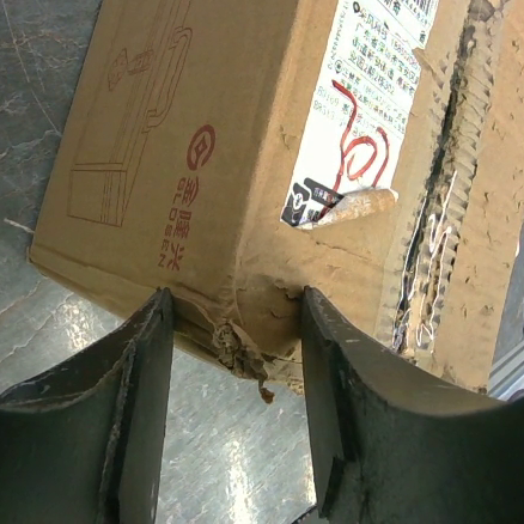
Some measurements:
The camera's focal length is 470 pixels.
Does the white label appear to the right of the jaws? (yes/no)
Yes.
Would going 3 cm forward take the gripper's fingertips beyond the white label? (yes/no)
No.
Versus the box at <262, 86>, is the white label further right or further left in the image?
right
